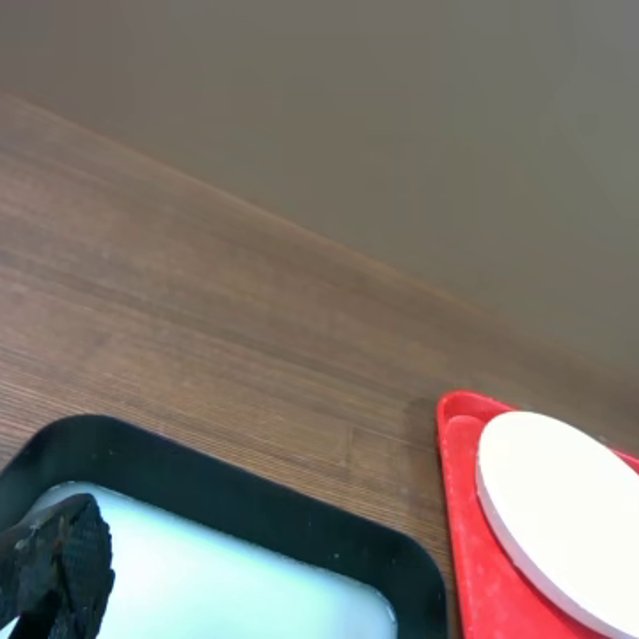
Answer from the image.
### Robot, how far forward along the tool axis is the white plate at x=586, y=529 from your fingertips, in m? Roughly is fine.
about 0.23 m

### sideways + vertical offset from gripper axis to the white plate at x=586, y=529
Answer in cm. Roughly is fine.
right: 13 cm / down: 24 cm

